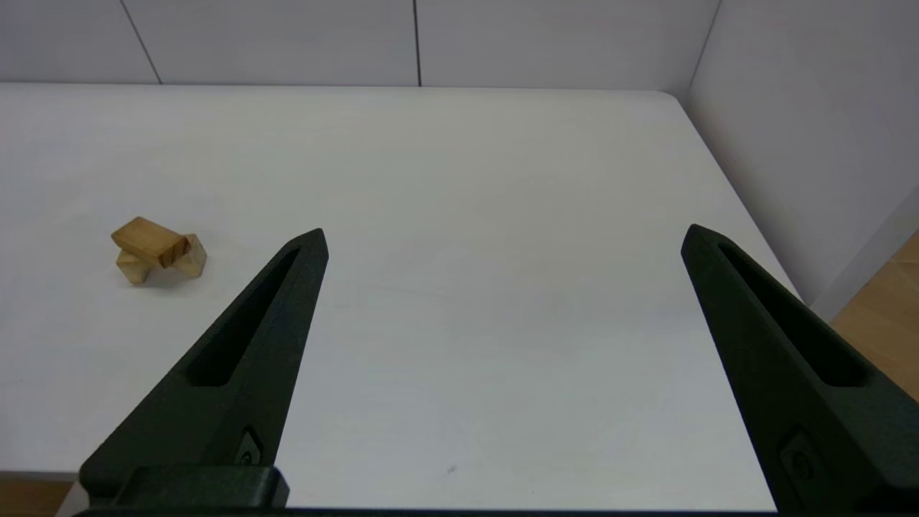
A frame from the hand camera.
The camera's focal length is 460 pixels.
For my lab report, what is the width of the rectangular block at (141,238)?
A: 14 mm
B: 150 mm
C: 31 mm
D: 69 mm
Answer: C
What's the z-distance of the rectangular block at (141,238) from the camera?
A: 3507 mm
B: 1671 mm
C: 379 mm
D: 796 mm
Answer: C
